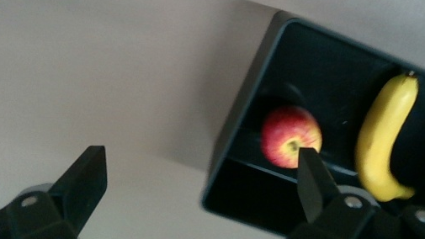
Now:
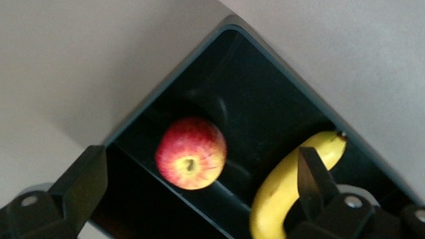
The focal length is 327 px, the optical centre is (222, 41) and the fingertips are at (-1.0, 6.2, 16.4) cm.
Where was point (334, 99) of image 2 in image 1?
[391, 47]
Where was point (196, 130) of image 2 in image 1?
[288, 116]
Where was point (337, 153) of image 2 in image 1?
[413, 91]
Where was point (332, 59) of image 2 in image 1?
[376, 14]
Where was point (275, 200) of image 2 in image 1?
[375, 150]
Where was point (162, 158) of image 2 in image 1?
[269, 149]
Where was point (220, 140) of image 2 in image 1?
[309, 117]
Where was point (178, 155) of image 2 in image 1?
[281, 142]
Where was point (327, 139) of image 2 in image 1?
[399, 82]
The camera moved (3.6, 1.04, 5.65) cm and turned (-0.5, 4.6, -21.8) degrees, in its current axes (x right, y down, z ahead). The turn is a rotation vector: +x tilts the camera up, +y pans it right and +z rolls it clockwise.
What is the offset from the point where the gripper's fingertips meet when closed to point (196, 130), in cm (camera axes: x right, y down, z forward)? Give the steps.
In image 1: (288, 116)
Lens distortion: small
Without the rotation = (288, 116) rotated by (0.5, -4.6, 21.8) degrees = (230, 126)
Disparity in x = 230 − 196 = 34 px
Pixels from centre = 230 − 222 = 8 px
Depth = (focal length × move right − pixels from centre × move ahead) / disparity = (327 × 3.6 − 8 × 5.65) / 34 = (1177.2 − 45.2) / 34 = 1132 / 34 = 33.3 cm
Right of the camera = (x − centre x) × depth / focal length = (196 − 222) × 33.3 / 327 = -2.6 cm
Down from the camera = (y − centre y) × depth / focal length = (130 − 41) × 33.3 / 327 = 9.1 cm
From the fingertips = (right, down, depth) − fingertips = (-2.6, 9.1, 33.3) − (-1.0, 6.2, 16.4) = (-1.6, 2.9, 16.9) cm
If I closed now, would that point be between the fingertips? no
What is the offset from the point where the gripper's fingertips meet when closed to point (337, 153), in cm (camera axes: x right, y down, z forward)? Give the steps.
In image 1: (413, 91)
Lens distortion: small
Without the rotation = (413, 91) rotated by (0.5, -4.6, 21.8) degrees = (350, 146)
Disparity in x = 350 − 337 = 13 px
Pixels from centre = 350 − 222 = 128 px
Depth = (focal length × move right − pixels from centre × move ahead) / disparity = (327 × 3.6 − 128 × 5.65) / 13 = (1177.2 − 723.2) / 13 = 454 / 13 = 34.9 cm
Right of the camera ≈ 12.4 cm
Down from the camera ≈ 12.1 cm
From the fingertips = (right, down, depth) − fingertips = (12.4, 12.1, 34.9) − (-1.0, 6.2, 16.4) = (13.4, 5.9, 18.5) cm
If I closed now, would that point be between the fingertips? no
